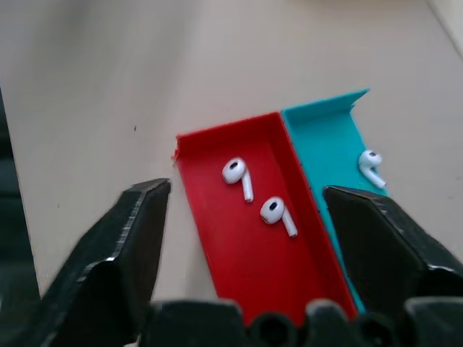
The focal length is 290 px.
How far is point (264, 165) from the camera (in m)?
0.203
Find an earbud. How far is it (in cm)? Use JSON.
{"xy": [273, 211], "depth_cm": 18.7}
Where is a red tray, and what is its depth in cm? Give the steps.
Position in the image: (265, 270)
Edge pixels: (203, 245), (317, 210)
Apparent span = sqrt((317 - 203)**2 + (245 - 210)**2) = 119 px
Physical span ~ 7.5 cm
Distance from the camera = focal length * physical span / apparent span = 290 * 7.5 / 119 = 18.3 cm
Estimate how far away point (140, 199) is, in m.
0.075
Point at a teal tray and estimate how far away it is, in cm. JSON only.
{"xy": [328, 144], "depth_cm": 21.2}
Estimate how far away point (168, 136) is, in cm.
19.8
